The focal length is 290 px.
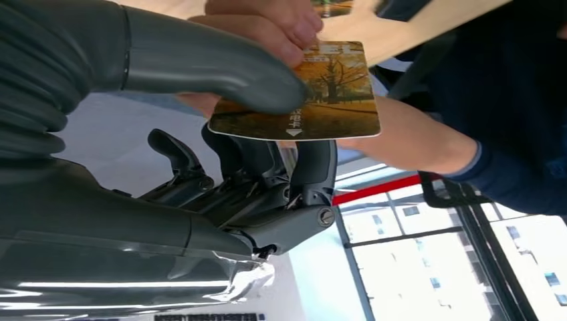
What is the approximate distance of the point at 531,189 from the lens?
427 millimetres

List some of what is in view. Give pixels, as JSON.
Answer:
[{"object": "card", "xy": [337, 97]}]
